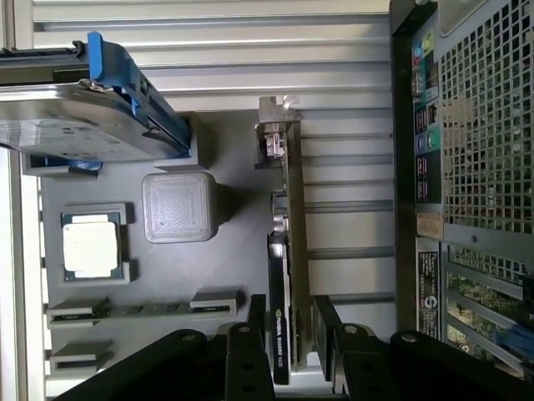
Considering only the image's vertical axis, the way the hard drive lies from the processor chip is up.
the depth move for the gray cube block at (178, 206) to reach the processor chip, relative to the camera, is farther
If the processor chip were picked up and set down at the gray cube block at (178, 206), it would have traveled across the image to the right.
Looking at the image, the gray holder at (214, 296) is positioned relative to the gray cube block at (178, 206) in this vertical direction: down.
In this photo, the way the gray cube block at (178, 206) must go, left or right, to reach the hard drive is left.
